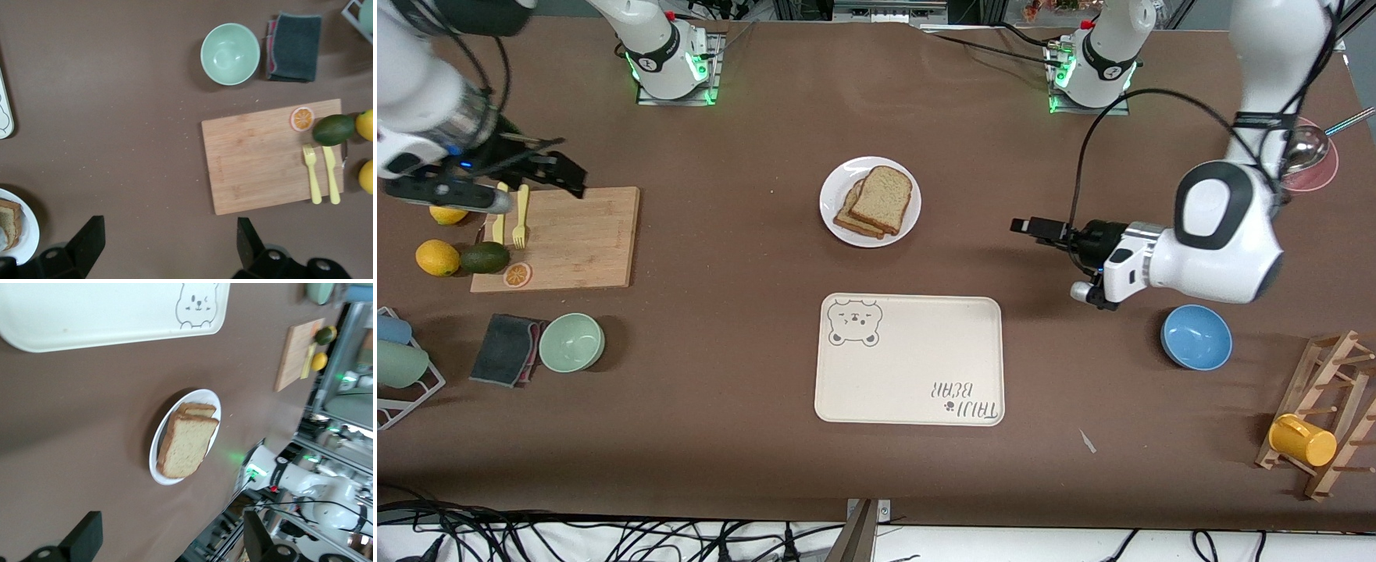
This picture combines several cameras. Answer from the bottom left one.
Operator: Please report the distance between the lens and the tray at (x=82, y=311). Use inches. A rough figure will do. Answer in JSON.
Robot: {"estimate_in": 11}
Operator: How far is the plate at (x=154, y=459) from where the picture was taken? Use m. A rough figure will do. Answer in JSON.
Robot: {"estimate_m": 0.47}
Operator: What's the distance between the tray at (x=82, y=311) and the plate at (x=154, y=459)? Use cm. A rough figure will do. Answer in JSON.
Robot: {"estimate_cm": 28}
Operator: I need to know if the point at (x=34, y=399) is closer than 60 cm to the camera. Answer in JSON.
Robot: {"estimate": true}
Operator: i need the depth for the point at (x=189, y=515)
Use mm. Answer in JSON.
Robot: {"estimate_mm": 762}
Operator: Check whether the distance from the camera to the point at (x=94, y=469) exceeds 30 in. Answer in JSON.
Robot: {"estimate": false}
